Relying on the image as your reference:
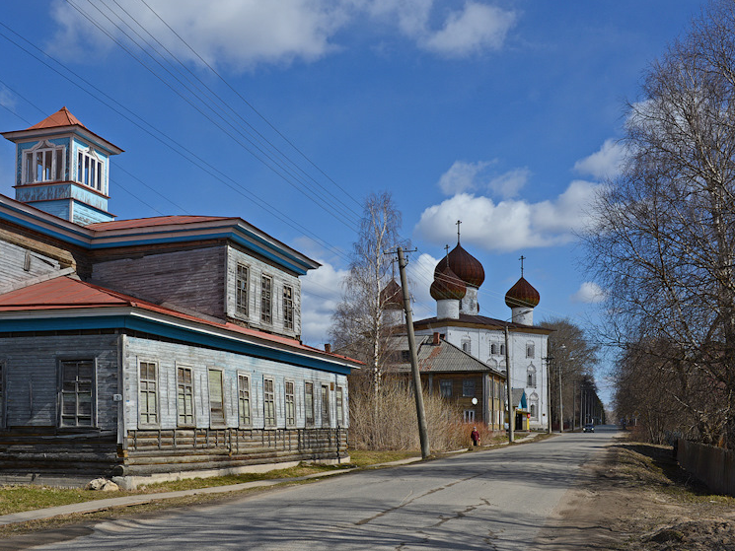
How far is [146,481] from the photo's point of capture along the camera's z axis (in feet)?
63.4

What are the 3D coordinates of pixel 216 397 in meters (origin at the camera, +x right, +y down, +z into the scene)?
(-4.32, 3.50, 23.14)

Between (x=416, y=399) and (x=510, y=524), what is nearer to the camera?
(x=510, y=524)

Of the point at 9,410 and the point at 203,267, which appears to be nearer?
the point at 9,410

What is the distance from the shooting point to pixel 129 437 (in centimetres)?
1904

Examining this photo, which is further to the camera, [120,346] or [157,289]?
[157,289]

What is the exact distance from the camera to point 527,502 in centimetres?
1621

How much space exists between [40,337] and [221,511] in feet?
25.8

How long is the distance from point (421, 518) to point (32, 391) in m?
10.9

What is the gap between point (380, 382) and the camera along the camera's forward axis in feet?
150

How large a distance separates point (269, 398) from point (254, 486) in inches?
270

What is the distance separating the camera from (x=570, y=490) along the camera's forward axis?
62.8 feet

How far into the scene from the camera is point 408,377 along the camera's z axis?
196 ft

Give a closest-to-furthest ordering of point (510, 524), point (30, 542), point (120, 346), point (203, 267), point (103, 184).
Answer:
1. point (30, 542)
2. point (510, 524)
3. point (120, 346)
4. point (203, 267)
5. point (103, 184)

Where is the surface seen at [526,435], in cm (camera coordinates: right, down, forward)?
(1442, 1455, 7512)

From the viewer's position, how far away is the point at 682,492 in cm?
2153

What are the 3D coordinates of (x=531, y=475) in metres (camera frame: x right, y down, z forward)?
(4.49, 5.51, 22.73)

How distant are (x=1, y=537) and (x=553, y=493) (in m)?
11.6

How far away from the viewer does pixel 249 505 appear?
15.0 metres

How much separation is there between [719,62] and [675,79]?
1324 mm

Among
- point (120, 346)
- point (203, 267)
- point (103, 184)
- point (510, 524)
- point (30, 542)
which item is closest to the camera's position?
point (30, 542)

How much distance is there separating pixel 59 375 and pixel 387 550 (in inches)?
463

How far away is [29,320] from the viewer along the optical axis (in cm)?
1916
